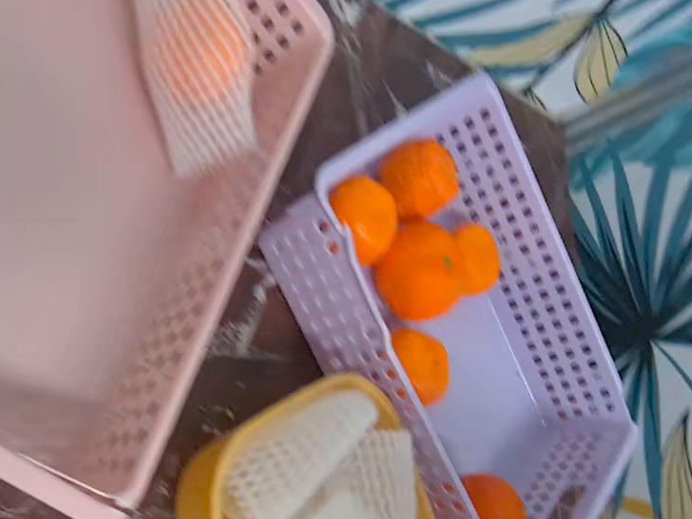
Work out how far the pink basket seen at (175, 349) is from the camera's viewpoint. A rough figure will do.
32 centimeters
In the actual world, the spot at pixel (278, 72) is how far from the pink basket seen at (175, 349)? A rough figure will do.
22 centimeters
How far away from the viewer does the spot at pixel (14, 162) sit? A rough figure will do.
35 centimeters
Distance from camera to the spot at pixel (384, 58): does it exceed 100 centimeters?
No
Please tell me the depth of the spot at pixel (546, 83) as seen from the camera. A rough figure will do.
86 centimeters
